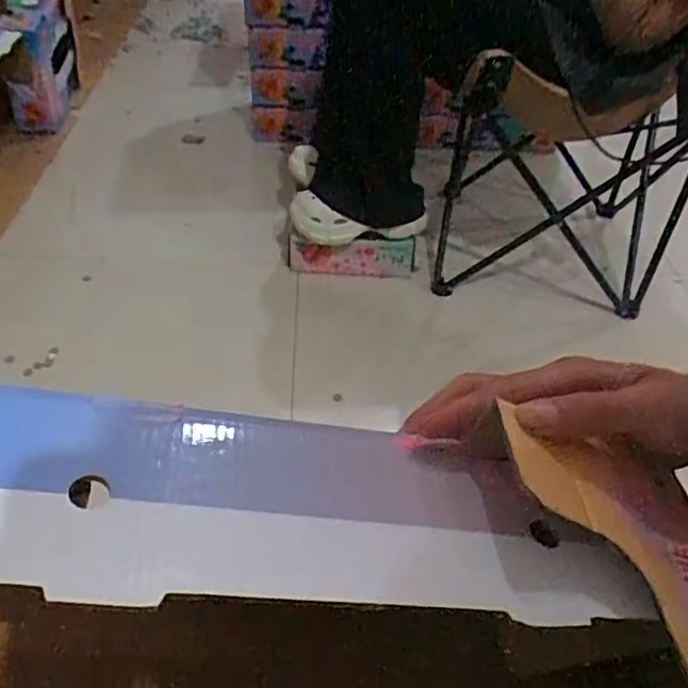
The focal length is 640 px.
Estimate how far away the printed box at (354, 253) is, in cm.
126.0
